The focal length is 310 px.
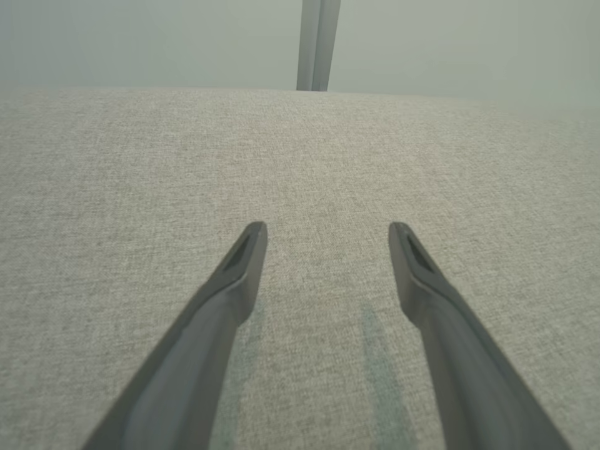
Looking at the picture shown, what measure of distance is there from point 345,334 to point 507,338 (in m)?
0.071

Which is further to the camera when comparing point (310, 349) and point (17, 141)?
point (17, 141)

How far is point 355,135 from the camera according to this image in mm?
235

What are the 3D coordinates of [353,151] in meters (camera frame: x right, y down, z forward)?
(0.040, -0.053, 0.215)

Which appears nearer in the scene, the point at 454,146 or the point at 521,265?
the point at 521,265

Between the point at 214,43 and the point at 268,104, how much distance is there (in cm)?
34.8

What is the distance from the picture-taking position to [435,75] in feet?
2.112

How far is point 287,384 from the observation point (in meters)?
0.107

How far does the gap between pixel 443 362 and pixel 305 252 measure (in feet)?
0.290

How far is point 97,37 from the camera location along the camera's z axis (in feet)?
1.606

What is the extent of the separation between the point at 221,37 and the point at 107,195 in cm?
47.3

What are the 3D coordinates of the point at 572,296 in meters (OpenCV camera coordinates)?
(0.136, 0.036, 0.140)

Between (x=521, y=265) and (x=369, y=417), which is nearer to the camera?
(x=369, y=417)

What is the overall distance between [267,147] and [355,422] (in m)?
0.167

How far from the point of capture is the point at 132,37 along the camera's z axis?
0.499 m

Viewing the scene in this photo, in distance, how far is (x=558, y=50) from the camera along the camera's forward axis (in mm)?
637

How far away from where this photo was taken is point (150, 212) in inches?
6.23

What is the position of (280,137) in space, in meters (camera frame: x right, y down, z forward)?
(-0.013, -0.065, 0.223)

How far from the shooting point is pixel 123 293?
4.97 inches

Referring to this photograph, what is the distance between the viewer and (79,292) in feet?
0.410

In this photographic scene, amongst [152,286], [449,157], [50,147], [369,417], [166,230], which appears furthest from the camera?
[449,157]

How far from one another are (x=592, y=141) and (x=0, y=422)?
46.4cm

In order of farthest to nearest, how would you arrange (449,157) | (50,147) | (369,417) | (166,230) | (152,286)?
(449,157)
(50,147)
(166,230)
(152,286)
(369,417)
